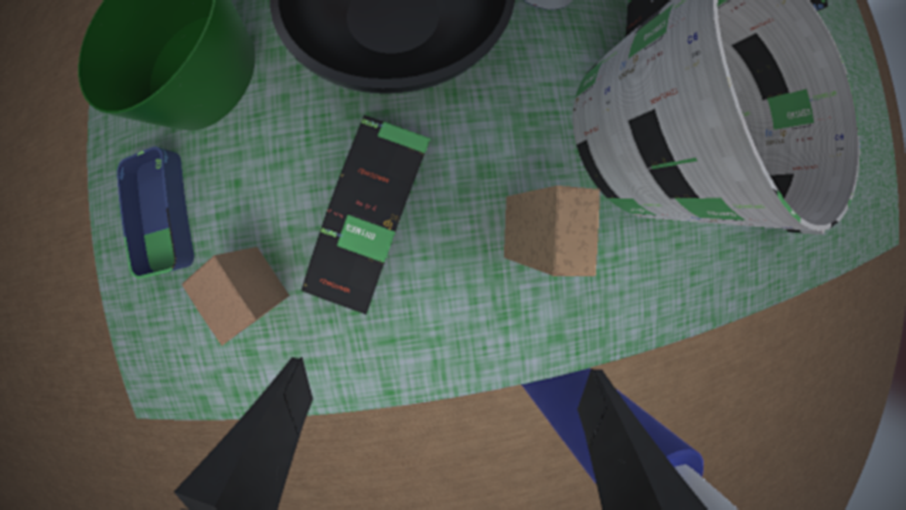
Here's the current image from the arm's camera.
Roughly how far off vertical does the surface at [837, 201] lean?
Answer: about 1°
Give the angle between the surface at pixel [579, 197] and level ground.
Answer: about 0°
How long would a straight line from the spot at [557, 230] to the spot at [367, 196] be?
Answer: about 0.10 metres
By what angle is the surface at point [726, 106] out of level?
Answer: about 90°
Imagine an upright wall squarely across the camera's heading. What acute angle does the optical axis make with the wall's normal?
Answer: about 81°
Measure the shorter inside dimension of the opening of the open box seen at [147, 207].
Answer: about 0.04 metres
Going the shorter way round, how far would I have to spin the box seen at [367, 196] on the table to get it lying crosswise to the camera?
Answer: about 70°
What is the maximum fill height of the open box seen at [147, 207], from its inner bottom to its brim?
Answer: about 0.02 metres
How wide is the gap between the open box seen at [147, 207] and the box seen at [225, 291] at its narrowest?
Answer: about 0.03 metres
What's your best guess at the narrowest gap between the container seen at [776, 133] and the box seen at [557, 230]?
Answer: about 0.04 metres
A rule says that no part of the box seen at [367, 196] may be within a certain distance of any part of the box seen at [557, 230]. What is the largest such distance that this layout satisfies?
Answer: about 0.05 metres
